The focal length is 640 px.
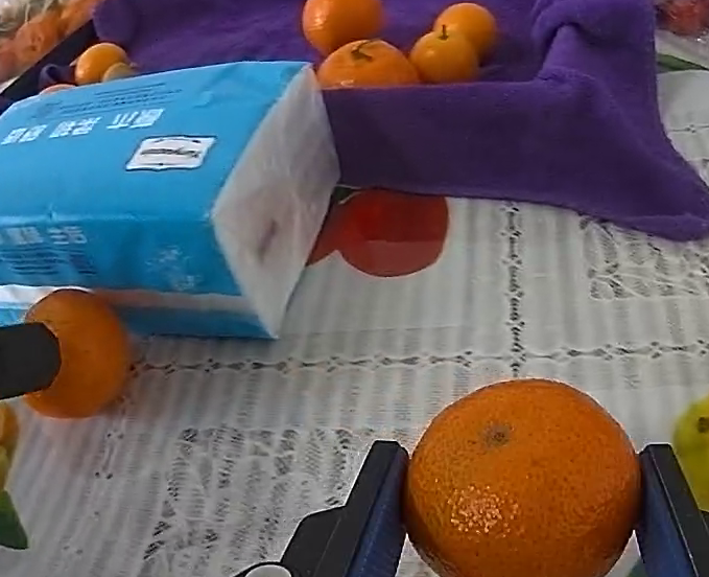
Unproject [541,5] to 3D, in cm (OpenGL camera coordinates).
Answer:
(8.8, 14.4, -29.3)

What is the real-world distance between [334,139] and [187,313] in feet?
0.292

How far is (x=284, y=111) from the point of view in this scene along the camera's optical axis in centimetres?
19.7

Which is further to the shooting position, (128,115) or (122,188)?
(128,115)

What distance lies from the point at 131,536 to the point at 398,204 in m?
0.146

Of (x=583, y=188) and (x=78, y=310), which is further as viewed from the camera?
(x=583, y=188)

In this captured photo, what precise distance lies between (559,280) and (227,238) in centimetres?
10.1

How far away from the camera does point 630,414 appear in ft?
0.508

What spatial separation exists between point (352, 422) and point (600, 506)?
92 mm

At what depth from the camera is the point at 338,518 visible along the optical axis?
0.306ft

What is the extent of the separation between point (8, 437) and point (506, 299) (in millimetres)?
176

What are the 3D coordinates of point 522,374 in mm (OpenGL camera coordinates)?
(46, -24, -172)

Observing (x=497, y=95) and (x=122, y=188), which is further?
(x=497, y=95)

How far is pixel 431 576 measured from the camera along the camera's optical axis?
13.5cm

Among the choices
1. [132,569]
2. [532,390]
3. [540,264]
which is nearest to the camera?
[532,390]

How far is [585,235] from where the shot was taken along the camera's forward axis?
205 mm

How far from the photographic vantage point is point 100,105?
21.6cm

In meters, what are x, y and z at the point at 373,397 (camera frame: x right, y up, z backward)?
(0.005, -0.030, -0.178)

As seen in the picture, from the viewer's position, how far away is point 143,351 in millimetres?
211

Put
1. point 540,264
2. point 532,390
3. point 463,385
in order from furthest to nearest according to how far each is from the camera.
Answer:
point 540,264 → point 463,385 → point 532,390

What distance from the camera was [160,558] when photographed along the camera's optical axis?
153 millimetres

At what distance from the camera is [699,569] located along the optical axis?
69 mm

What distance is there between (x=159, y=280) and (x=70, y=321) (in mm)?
32
